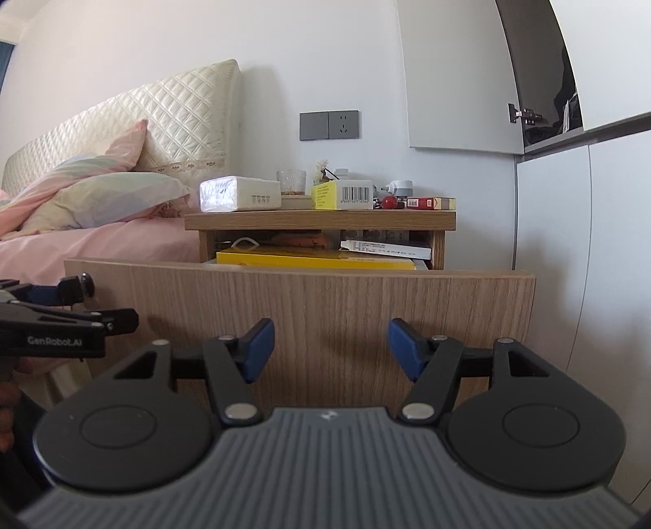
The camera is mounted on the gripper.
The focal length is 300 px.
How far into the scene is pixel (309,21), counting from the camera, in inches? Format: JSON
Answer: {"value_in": 30.3}
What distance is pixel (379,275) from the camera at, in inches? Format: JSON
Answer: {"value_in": 5.6}
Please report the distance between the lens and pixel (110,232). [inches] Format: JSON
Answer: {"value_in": 16.1}
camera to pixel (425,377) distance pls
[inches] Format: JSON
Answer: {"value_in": 2.7}
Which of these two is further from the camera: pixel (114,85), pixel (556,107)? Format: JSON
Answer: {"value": "pixel (114,85)"}
